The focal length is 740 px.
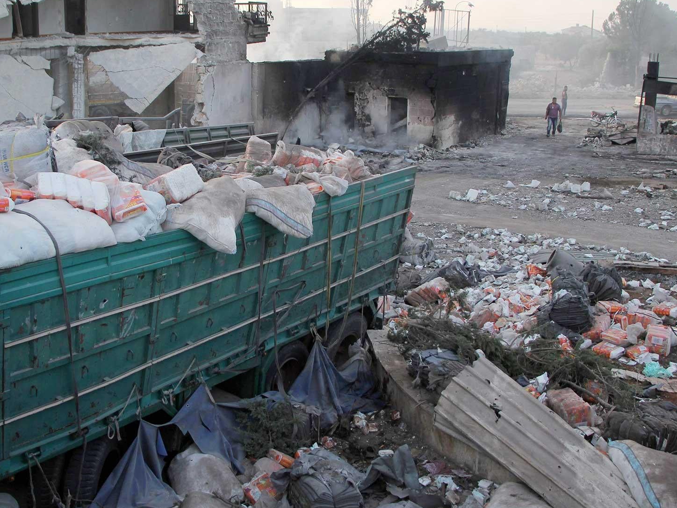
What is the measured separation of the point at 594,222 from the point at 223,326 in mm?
9019

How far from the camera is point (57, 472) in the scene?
4.35m

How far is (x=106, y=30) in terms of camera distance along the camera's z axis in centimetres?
2027

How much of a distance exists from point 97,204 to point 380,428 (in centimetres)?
296

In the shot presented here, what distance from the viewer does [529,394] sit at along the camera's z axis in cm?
511

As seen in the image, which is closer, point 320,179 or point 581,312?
point 320,179

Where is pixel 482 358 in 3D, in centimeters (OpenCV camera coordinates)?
(103, 75, 542)

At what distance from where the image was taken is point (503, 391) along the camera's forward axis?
5151 mm

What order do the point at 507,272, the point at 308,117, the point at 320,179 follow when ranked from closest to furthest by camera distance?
the point at 320,179
the point at 507,272
the point at 308,117

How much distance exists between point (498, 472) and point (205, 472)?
6.27 ft

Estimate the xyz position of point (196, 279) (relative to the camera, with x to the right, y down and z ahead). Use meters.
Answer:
(-0.93, 0.17, 4.79)

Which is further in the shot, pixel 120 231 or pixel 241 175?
pixel 241 175

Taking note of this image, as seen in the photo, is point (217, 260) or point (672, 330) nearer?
point (217, 260)

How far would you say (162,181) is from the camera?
16.2 feet

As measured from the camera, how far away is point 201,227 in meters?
4.57

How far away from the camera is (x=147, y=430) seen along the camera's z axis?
4.63 metres

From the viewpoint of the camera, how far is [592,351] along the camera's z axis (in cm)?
653

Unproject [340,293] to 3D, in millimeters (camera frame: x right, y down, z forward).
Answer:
(15, 345, 6596)

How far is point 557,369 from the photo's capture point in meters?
5.98

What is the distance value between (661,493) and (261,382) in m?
2.88

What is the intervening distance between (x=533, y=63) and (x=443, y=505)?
222ft

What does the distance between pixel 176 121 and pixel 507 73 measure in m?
12.0

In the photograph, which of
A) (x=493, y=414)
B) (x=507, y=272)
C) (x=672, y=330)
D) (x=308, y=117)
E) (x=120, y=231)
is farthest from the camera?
(x=308, y=117)
